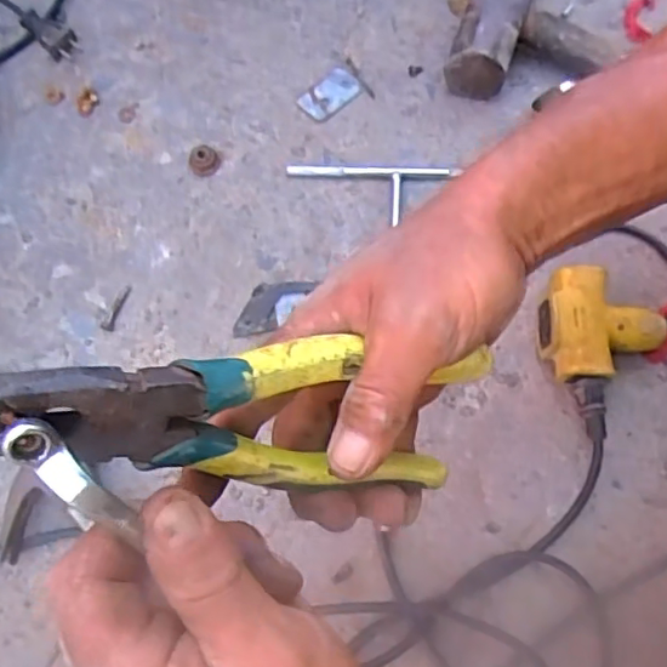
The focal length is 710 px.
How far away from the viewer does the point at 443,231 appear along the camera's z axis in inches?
10.19

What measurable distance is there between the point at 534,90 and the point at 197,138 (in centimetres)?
29.6

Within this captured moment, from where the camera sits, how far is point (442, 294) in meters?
0.24

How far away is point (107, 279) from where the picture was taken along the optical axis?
57.0cm

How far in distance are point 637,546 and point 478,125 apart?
1.186 feet

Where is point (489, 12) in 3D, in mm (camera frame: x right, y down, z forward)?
(129, -266, 585)

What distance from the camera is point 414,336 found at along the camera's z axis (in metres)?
0.24

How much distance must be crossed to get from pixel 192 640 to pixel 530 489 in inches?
14.10

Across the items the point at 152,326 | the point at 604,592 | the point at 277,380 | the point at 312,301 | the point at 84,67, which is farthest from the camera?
the point at 84,67

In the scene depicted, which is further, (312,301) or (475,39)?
(475,39)

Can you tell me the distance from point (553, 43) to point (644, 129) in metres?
0.36

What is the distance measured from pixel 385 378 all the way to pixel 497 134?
0.43 m

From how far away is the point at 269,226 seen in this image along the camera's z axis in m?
0.58

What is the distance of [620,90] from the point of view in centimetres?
28.8

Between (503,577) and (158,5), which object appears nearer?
(503,577)

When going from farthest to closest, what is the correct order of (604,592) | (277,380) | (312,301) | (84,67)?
(84,67), (604,592), (312,301), (277,380)

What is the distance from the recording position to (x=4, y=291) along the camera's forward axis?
1.860ft

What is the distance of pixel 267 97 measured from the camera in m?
0.62

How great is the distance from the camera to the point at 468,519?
50.9 cm

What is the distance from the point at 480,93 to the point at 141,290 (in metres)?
0.33

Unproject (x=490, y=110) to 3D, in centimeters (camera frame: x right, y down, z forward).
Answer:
(13.7, -19.4, 61.7)

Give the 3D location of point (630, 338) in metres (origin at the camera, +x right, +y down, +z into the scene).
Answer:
(0.217, 0.004, 0.516)
